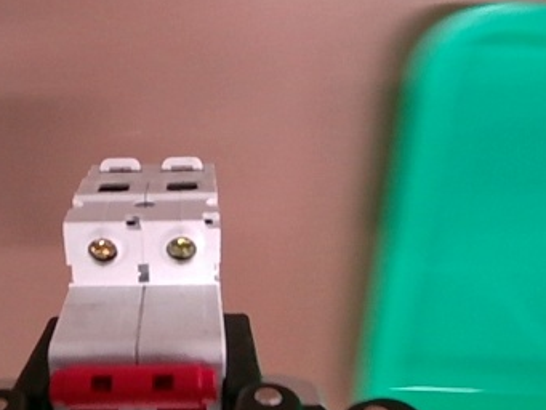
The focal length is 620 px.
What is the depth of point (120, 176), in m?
0.16
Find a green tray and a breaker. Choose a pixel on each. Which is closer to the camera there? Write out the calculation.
Green tray: pixel (530, 314), depth ≈ 36.0 cm
Breaker: pixel (136, 349), depth ≈ 12.1 cm
Comparison: 12.1 < 36.0
Answer: breaker
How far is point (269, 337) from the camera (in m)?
0.36
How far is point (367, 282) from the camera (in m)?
0.35
